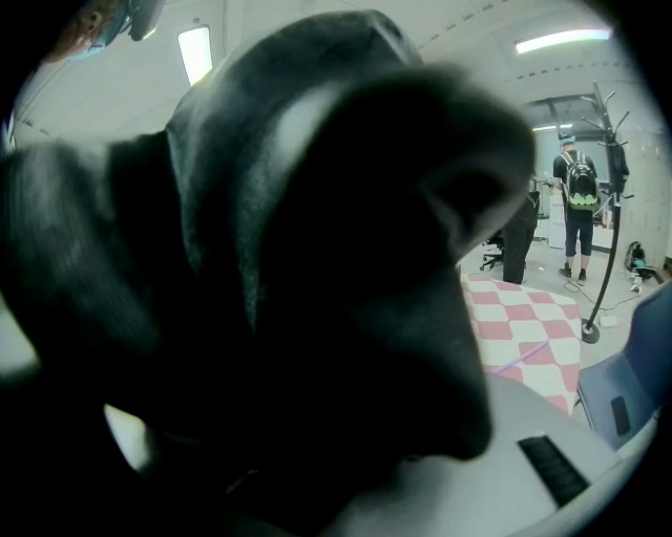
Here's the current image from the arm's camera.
Query: How far back from the lens is the spot at pixel (x=482, y=302)?
a) 36.8 centimetres b) 51.8 centimetres c) 72.8 centimetres
Result: a)
Query: Distance of the spot at pixel (x=480, y=287) from the lens?
a) 20.1 centimetres b) 42.1 centimetres
Result: b)
